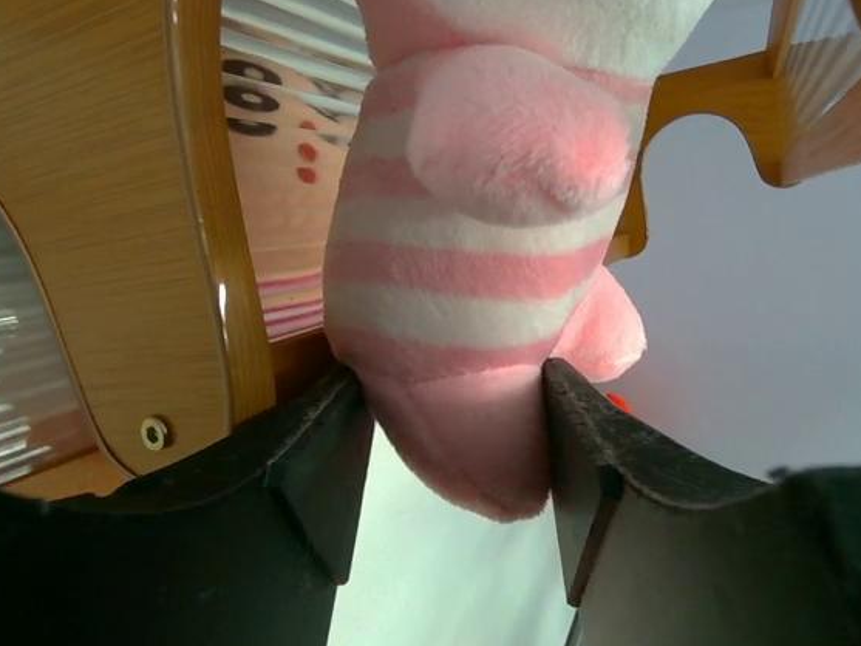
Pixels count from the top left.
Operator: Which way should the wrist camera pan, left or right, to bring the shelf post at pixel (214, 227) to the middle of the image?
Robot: Left
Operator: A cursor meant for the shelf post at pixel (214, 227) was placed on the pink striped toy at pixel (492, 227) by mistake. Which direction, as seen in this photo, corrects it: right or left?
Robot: Left
